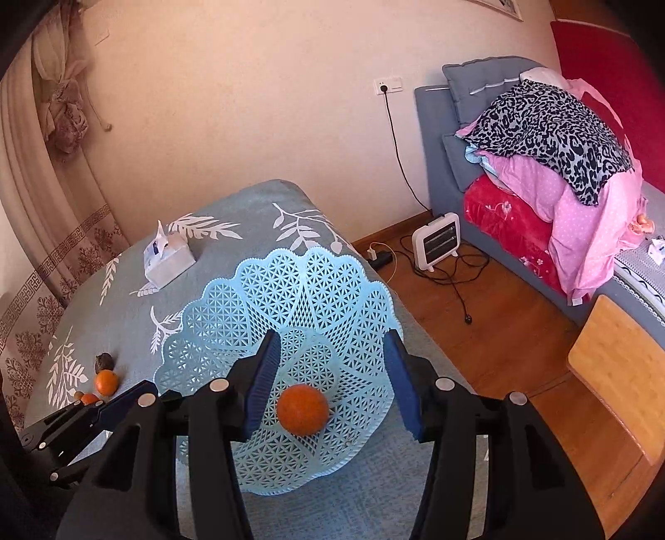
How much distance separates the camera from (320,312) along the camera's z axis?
24.0 cm

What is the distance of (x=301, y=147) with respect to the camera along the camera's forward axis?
1.120 m

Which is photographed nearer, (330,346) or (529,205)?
(330,346)

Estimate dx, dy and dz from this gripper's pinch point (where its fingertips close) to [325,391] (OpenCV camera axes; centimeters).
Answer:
(-0.5, 5.9, 6.1)

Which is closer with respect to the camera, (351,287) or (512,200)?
(351,287)

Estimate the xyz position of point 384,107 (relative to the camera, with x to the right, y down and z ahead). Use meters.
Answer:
(0.292, -0.872, 1.129)

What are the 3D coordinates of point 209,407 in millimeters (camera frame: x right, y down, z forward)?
(-37, 41, 64)

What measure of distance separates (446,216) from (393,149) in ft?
1.555

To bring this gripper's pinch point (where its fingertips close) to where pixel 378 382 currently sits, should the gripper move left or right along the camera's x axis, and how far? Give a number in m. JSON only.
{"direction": "right", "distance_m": 0.031}

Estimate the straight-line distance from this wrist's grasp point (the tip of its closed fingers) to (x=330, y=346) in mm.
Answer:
96

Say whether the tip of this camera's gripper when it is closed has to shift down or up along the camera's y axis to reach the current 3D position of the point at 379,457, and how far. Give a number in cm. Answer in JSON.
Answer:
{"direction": "down", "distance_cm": 8.8}

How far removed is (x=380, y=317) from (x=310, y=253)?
9.3 centimetres

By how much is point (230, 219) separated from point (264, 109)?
0.782 m

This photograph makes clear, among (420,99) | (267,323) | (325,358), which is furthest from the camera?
(420,99)

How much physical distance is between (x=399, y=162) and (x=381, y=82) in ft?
1.573

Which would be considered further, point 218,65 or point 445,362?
point 218,65

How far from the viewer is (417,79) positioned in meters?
1.075

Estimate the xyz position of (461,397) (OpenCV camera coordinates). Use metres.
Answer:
(0.042, 0.040, 0.067)

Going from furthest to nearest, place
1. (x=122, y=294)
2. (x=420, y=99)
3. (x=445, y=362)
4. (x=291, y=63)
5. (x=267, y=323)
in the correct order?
(x=420, y=99) > (x=291, y=63) > (x=122, y=294) > (x=267, y=323) > (x=445, y=362)

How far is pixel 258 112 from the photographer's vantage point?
962mm

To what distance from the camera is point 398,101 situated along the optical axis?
1.129 m

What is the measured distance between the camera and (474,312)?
1.008m

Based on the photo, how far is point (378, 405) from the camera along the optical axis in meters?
0.135

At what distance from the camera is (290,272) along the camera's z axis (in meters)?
0.253

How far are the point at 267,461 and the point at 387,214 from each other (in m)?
1.488

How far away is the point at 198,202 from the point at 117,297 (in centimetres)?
78.6

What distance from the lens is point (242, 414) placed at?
6.6 cm
